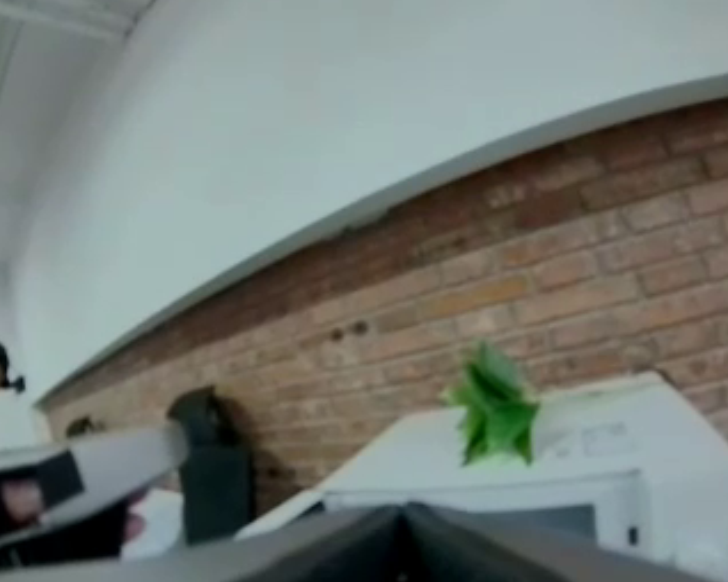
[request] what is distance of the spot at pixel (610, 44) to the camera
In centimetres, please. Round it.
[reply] 41 centimetres
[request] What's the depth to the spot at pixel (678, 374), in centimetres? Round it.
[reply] 45 centimetres
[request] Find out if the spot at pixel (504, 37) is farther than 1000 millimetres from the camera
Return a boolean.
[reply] false
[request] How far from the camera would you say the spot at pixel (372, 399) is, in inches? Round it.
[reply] 30 inches
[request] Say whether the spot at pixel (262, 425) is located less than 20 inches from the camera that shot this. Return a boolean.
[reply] false
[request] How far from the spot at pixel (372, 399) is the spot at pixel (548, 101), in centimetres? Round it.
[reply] 68 centimetres
